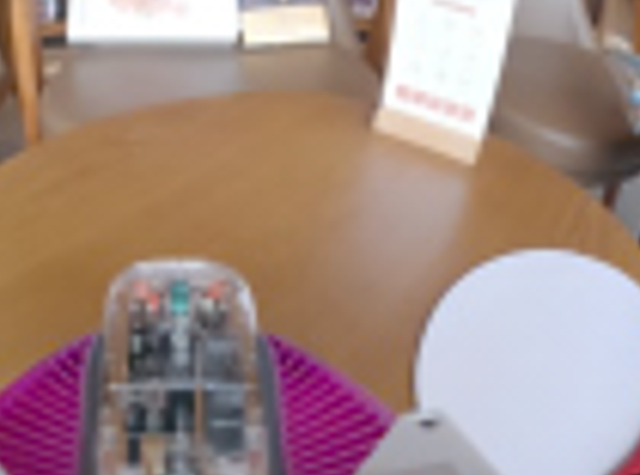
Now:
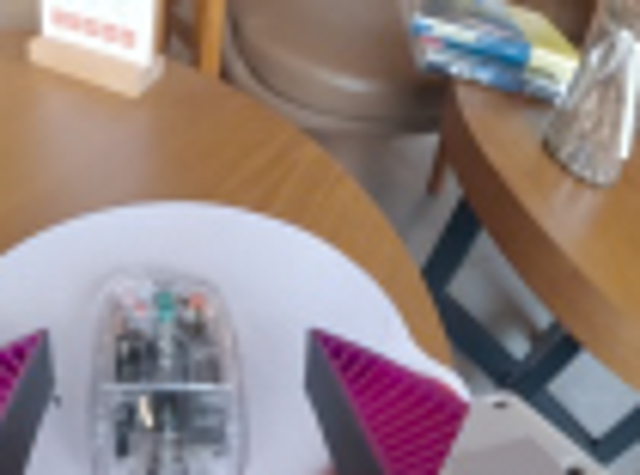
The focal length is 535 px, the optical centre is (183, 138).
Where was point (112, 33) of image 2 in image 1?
[454, 109]
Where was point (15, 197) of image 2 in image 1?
[427, 249]
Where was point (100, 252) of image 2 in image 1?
[505, 288]
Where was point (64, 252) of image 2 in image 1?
[483, 290]
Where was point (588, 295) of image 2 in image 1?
out of view
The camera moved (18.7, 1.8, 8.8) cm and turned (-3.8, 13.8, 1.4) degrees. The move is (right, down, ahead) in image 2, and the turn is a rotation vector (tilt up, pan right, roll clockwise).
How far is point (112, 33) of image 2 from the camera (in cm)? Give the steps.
Match in image 1: (454, 109)
Lens distortion: too large to triangulate
Depth by eye: about 40.1 cm
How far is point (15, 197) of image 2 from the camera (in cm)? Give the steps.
Match in image 1: (427, 249)
Lens distortion: too large to triangulate
Depth by eye: about 30.2 cm
